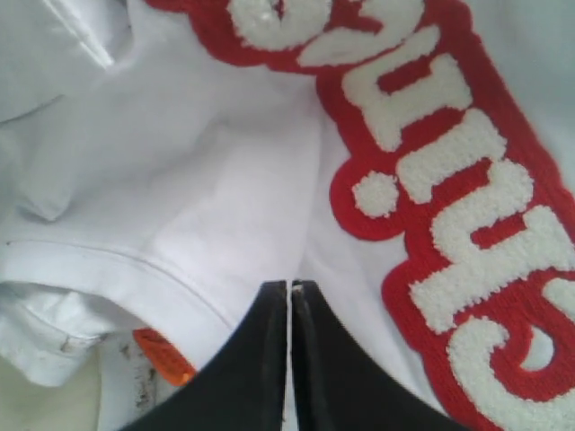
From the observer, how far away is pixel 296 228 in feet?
0.652

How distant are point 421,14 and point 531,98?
5.7 cm

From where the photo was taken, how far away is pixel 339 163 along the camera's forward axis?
199 millimetres

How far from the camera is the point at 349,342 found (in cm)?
8.5

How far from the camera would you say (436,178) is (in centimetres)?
19.0

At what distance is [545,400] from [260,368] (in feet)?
0.536

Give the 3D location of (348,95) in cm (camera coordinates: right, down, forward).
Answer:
(2.8, -4.5, 19.8)

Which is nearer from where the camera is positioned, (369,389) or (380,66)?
(369,389)

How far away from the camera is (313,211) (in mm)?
200

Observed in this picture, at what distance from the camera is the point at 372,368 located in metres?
0.076

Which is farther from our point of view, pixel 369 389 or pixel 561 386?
pixel 561 386

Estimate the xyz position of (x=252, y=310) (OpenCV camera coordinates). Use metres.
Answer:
(-0.007, 0.025, 0.098)

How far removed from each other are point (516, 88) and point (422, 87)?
0.122 ft

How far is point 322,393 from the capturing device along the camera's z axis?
6.8 cm

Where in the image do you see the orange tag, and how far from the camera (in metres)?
[161, 354], 0.201 metres

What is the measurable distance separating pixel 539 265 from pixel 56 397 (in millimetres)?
229

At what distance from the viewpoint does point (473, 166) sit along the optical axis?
188 mm
